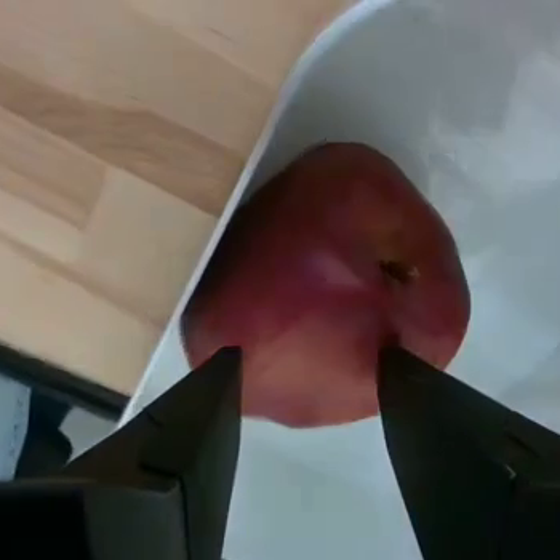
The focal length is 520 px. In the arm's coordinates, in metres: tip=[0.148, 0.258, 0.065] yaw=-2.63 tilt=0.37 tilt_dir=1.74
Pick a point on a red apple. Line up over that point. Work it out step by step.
Red apple: at (333, 280)
Spot straight below the gripper: (327, 355)
Offset right in the image ≈ -0.001 m
Offset up in the image ≈ 0.015 m
Image right, in the arm's axes = (cos(yaw), sin(yaw)) = (cos(-2.63), sin(-2.63)) = (-0.872, -0.490)
Image up, in the arm's axes = (-sin(yaw), cos(yaw)) = (0.490, -0.872)
Move = offset right × image right + offset up × image up = -0.001 × (-0.872, -0.490) + 0.015 × (0.490, -0.872) = (0.008, -0.013) m
New position = tip + move = (0.148, 0.258) + (0.008, -0.013) = (0.156, 0.245) m
Distance to move = √(0.008² + (-0.013)²) = 0.015 m
Lined up to begin with (within 0.02 m)? 0.015 < 0.02, so yes
